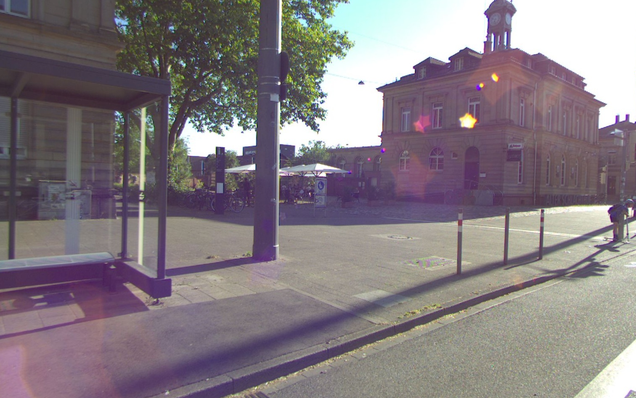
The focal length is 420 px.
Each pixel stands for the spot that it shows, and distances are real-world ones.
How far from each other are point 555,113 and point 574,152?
5.04m

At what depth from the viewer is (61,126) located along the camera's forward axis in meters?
12.1

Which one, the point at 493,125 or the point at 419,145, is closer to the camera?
the point at 493,125

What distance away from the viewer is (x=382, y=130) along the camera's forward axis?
3997 cm

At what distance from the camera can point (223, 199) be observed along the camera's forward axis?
17395mm

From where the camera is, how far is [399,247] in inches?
380

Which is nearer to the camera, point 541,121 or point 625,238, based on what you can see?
point 625,238

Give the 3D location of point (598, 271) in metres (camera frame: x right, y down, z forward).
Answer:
(5.38, 1.32, 8.14)

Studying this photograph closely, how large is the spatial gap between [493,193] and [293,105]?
1645 cm

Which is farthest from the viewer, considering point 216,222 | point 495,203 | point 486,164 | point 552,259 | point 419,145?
point 419,145

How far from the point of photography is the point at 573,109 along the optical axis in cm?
3792

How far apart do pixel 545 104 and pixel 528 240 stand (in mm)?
26197

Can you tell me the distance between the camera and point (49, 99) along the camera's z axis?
17.1 feet

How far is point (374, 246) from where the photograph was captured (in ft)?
31.6

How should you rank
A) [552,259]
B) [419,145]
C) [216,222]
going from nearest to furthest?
[552,259], [216,222], [419,145]

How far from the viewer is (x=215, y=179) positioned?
17153mm

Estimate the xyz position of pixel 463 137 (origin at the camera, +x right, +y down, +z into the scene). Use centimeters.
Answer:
(1166, -473, 3356)

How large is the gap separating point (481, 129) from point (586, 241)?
21.6m

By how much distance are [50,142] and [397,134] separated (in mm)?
30927

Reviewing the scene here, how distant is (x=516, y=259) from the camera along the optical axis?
8767 millimetres

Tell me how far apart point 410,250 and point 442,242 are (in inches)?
84.5

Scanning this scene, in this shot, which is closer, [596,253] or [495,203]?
[596,253]

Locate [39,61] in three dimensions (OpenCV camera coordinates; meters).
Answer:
(-2.60, -1.24, 3.83)
